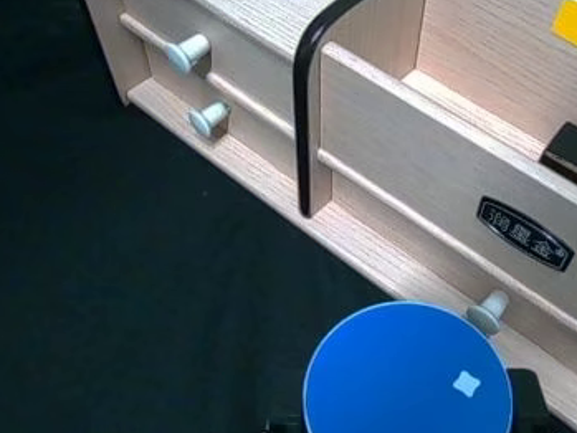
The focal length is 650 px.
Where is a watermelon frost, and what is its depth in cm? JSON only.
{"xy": [409, 405], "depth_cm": 14.7}
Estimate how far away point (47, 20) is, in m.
0.33
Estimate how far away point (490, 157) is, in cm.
17.5
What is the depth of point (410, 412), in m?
0.15
